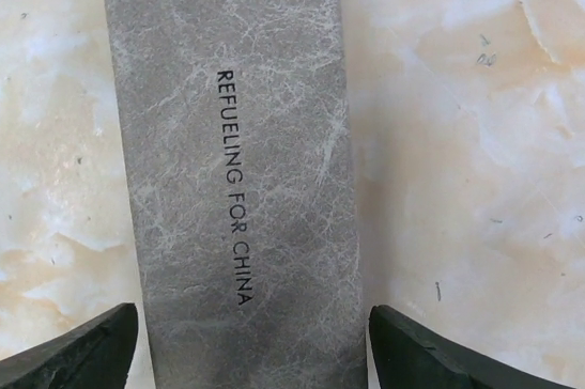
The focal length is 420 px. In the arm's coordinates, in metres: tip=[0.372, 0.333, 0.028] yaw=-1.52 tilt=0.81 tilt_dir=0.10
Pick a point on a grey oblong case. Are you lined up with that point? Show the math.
Grey oblong case: pixel (244, 209)
Where the gripper would land if lowered straight down: (253, 312)
Error right in the image ≈ -0.001 m
Error up in the image ≈ 0.035 m
Image right, in the arm's axes = (cos(yaw), sin(yaw)) = (cos(-1.52), sin(-1.52)) = (0.051, -0.999)
Image up, in the arm's axes = (-sin(yaw), cos(yaw)) = (0.999, 0.051)
Move = error right · image right + error up · image up = -0.001 · (0.051, -0.999) + 0.035 · (0.999, 0.051) = (0.035, 0.003) m
Target = tip + move = (0.372, 0.333) + (0.035, 0.003) = (0.407, 0.336) m
Distance to move = √(0.035² + 0.003²) = 0.035 m
Lined up (within 0.02 m)? 0.035 ≥ 0.02, so no
